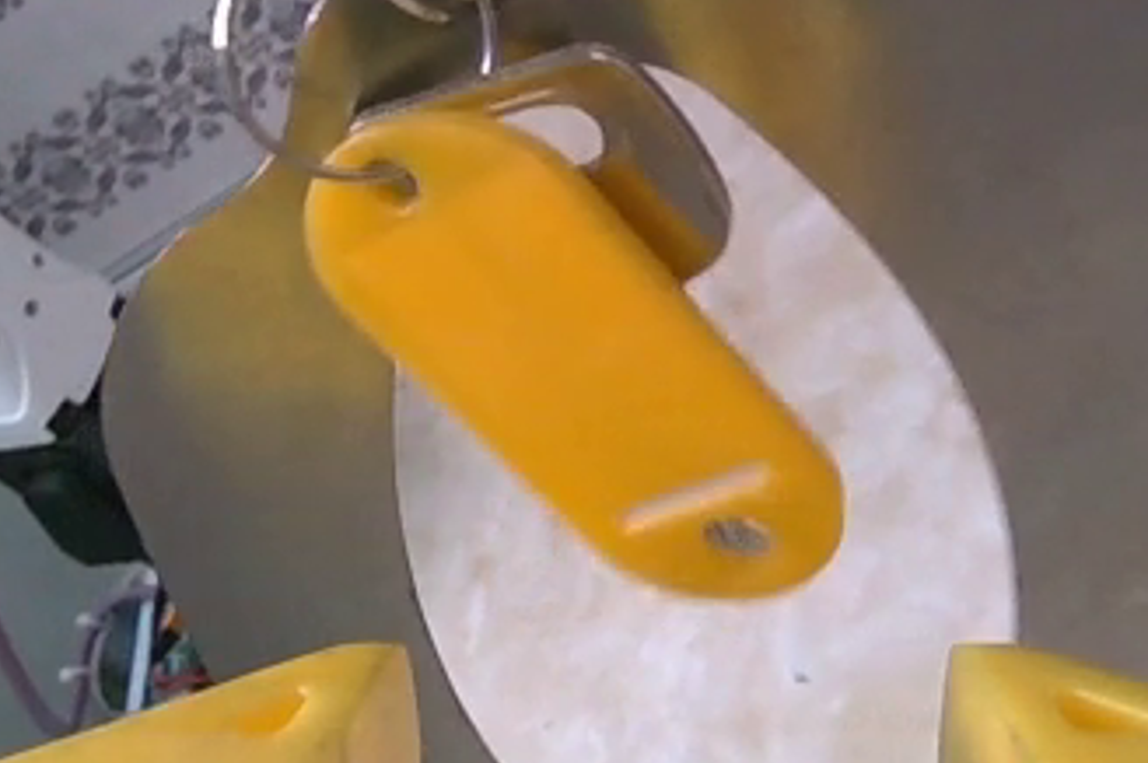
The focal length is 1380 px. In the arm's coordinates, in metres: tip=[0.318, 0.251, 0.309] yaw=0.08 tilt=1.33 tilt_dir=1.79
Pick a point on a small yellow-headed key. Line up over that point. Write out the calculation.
Small yellow-headed key: pixel (498, 274)
Where the gripper would land: below the image
Gap right in the image: about 0.001 m
Gap up in the image: about 0.018 m
Image right, in the arm's axes = (cos(yaw), sin(yaw)) = (cos(0.08), sin(0.08)) = (0.997, 0.080)
Image up, in the arm's axes = (-sin(yaw), cos(yaw)) = (-0.080, 0.997)
Move = gap right * image right + gap up * image up = 0.001 * (0.997, 0.080) + 0.018 * (-0.080, 0.997) = (0.000, 0.018) m
New position = tip + move = (0.318, 0.251) + (0.000, 0.018) = (0.318, 0.269) m
Distance to move = sqrt(0.000^2 + 0.018^2) = 0.018 m
Lined up to begin with (within 0.02 m)? 0.018 < 0.02, so yes
